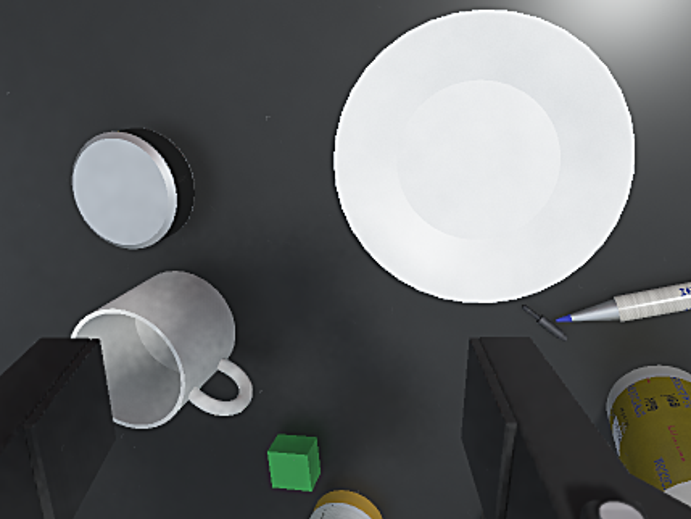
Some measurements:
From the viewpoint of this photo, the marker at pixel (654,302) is 36.6cm away.
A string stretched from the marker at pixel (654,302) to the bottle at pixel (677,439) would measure 8.5cm.
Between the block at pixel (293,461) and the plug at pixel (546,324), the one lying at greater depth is the block.
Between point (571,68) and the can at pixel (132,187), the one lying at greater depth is the can at pixel (132,187).
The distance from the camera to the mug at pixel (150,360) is 48.9cm.
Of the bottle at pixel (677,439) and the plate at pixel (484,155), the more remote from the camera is the plate.
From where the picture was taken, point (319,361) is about 45.8cm away.
